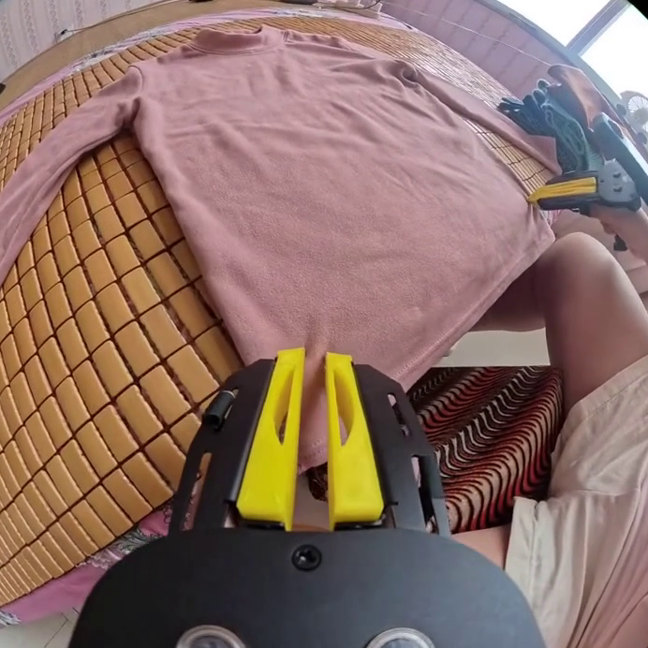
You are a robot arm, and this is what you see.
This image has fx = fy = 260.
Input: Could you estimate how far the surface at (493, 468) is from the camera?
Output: 21.8 centimeters.
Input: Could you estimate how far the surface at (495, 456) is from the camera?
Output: 22.8 centimeters.
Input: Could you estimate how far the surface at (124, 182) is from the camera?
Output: 18.5 centimeters.
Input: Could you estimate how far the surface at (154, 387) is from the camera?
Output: 15.1 centimeters.
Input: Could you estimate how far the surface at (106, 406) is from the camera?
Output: 13.8 centimeters.
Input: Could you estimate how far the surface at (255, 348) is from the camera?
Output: 16.7 centimeters.
